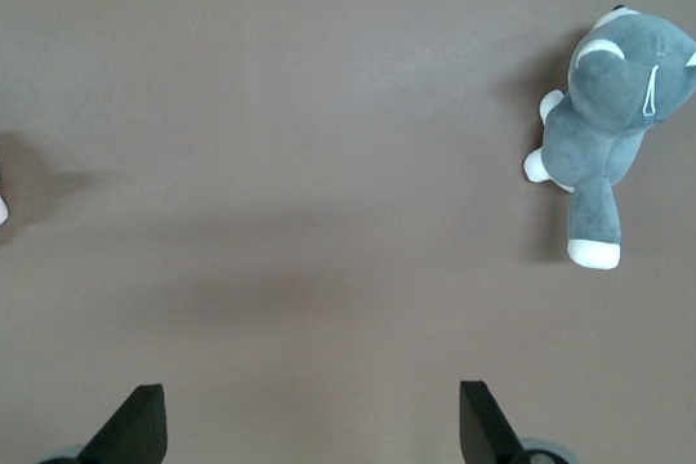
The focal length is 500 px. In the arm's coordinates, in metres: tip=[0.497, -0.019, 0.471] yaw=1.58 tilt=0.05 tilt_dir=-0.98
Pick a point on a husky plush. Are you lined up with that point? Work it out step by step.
Husky plush: pixel (636, 67)
Spot straight below the gripper: (348, 202)
Error right in the picture ≈ 0.272 m
Error up in the picture ≈ 0.142 m
Picture right, in the arm's axes = (cos(yaw), sin(yaw)) = (cos(1.58), sin(1.58)) = (-0.009, 1.000)
Picture up, in the arm's axes = (-sin(yaw), cos(yaw)) = (-1.000, -0.009)
Move = error right * picture right + error up * picture up = 0.272 * (-0.009, 1.000) + 0.142 * (-1.000, -0.009) = (-0.144, 0.271) m
Target = tip + move = (0.497, -0.019) + (-0.144, 0.271) = (0.353, 0.252) m
Length of the move = sqrt((-0.144)^2 + 0.271^2) = 0.307 m
Lined up (within 0.02 m)? 0.307 >= 0.02, so no
